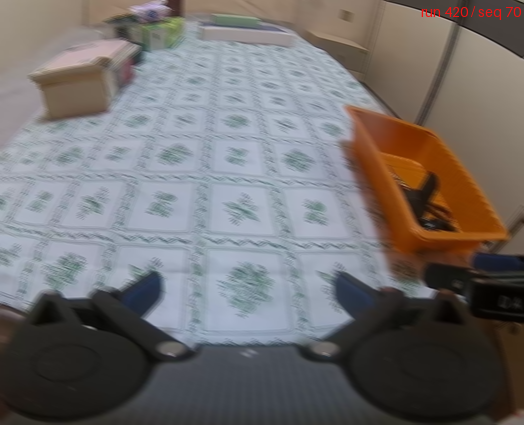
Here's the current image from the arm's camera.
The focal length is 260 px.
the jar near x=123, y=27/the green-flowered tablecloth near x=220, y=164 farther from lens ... The jar.
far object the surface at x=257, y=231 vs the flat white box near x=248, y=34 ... The flat white box near x=248, y=34.
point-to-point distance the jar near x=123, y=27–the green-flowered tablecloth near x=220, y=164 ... 57.4 cm.
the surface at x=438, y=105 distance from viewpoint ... 117.5 cm.
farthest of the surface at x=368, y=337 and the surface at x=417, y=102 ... The surface at x=417, y=102.
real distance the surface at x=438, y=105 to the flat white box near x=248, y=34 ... 114.5 cm.
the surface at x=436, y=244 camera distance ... 24.0 cm.
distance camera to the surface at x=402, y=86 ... 146.3 cm.
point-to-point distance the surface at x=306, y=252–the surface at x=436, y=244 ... 15.0 cm.
